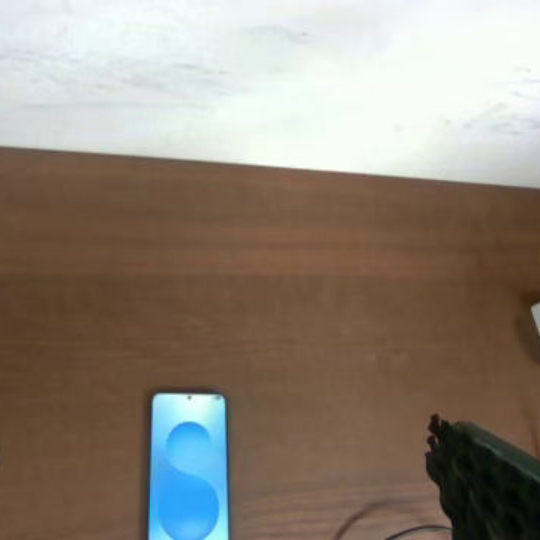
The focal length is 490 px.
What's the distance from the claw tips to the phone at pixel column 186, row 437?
The fingertips are 38.8 centimetres from the phone at pixel column 186, row 437.
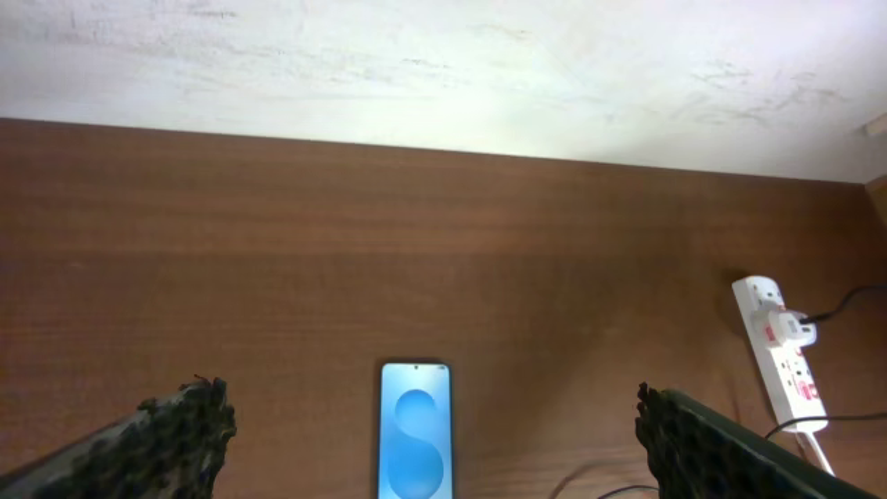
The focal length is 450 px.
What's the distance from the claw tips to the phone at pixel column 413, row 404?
The fingertips are 38.8 centimetres from the phone at pixel column 413, row 404.
